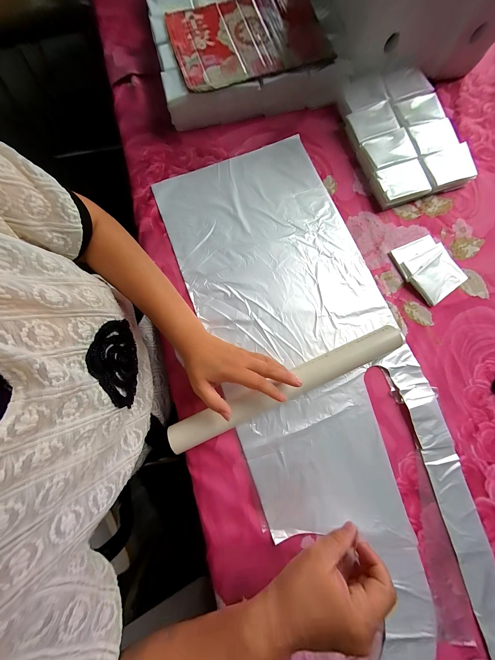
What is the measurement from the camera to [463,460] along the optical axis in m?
0.323

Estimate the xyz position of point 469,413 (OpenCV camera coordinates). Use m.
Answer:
(0.339, 0.127, 0.338)

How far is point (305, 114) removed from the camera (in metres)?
0.439

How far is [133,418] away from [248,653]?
9.44 inches

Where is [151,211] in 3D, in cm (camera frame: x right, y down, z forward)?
(-17.4, -21.5, 40.2)

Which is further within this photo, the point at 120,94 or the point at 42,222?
the point at 120,94

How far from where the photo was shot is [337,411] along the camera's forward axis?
0.336m

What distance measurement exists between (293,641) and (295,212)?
0.528 m

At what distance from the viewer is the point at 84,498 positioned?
0.206 metres

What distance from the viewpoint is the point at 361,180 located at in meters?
0.417

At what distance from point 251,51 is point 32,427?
0.595 metres

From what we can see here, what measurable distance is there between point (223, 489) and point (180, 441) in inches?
3.92

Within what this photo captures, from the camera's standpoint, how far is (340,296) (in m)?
0.376

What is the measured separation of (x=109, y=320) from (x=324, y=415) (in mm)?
316

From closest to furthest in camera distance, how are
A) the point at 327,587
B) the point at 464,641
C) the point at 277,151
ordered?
the point at 327,587, the point at 464,641, the point at 277,151

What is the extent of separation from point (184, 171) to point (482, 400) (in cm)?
63.5

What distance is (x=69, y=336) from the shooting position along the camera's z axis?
207 mm

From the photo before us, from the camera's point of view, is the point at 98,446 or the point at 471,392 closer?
the point at 98,446

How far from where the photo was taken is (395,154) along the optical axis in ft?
1.299

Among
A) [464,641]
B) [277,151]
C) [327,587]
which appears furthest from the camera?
[277,151]

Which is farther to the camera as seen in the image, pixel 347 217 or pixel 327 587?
pixel 347 217

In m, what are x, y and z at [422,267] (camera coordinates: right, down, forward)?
(0.294, -0.104, 0.372)

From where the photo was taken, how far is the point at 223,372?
268mm
